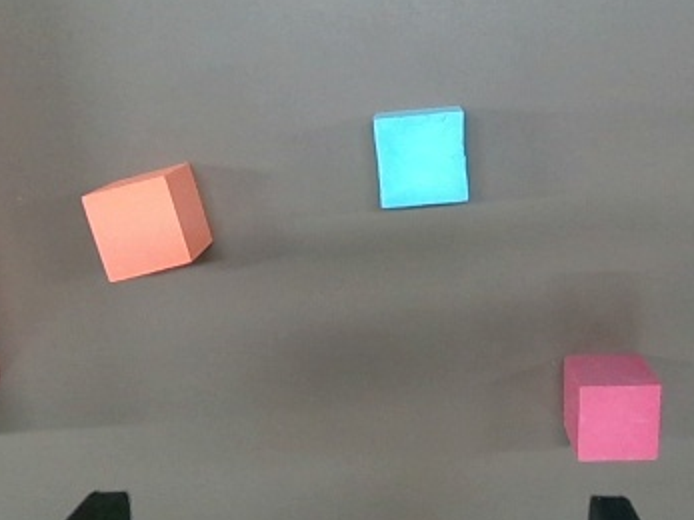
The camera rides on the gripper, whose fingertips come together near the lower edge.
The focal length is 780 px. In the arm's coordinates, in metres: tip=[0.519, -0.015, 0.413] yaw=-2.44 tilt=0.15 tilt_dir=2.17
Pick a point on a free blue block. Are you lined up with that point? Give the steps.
Free blue block: at (425, 157)
Where the gripper would land: (404, 185)
Gap right in the picture ~ 0.014 m
Gap up in the picture ~ 0.018 m
Picture right, in the arm's axes = (cos(yaw), sin(yaw)) = (cos(-2.44), sin(-2.44)) = (-0.764, -0.645)
Picture up, in the arm's axes = (-sin(yaw), cos(yaw)) = (0.645, -0.764)
Move = gap right * picture right + gap up * picture up = 0.014 * (-0.764, -0.645) + 0.018 * (0.645, -0.764) = (0.001, -0.023) m
New position = tip + move = (0.519, -0.015) + (0.001, -0.023) = (0.520, -0.038) m
Distance to move = sqrt(0.001**2 + (-0.023)**2) = 0.023 m
Lined up (within 0.02 m)? 0.023 >= 0.02, so no
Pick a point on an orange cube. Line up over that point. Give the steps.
Orange cube: at (149, 223)
Where the gripper would land: (404, 185)
Gap right in the picture ~ -0.171 m
Gap up in the picture ~ -0.021 m
Picture right, in the arm's axes = (cos(yaw), sin(yaw)) = (cos(-2.44), sin(-2.44)) = (-0.764, -0.645)
Picture up, in the arm's axes = (-sin(yaw), cos(yaw)) = (0.645, -0.764)
Move = gap right * picture right + gap up * picture up = -0.171 * (-0.764, -0.645) + (-0.021) * (0.645, -0.764) = (0.117, 0.126) m
New position = tip + move = (0.519, -0.015) + (0.117, 0.126) = (0.636, 0.111) m
Distance to move = sqrt(0.117**2 + 0.126**2) = 0.172 m
Lined up before moving (within 0.02 m)? 0.172 >= 0.02, so no
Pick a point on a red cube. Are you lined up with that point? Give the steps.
Red cube: at (611, 407)
Where the gripper would land: (404, 185)
Gap right in the picture ~ 0.143 m
Gap up in the picture ~ -0.163 m
Picture right, in the arm's axes = (cos(yaw), sin(yaw)) = (cos(-2.44), sin(-2.44)) = (-0.764, -0.645)
Picture up, in the arm's axes = (-sin(yaw), cos(yaw)) = (0.645, -0.764)
Move = gap right * picture right + gap up * picture up = 0.143 * (-0.764, -0.645) + (-0.163) * (0.645, -0.764) = (-0.214, 0.032) m
New position = tip + move = (0.519, -0.015) + (-0.214, 0.032) = (0.305, 0.017) m
Distance to move = sqrt((-0.214)**2 + 0.032**2) = 0.216 m
Lined up (within 0.02 m)? 0.216 >= 0.02, so no
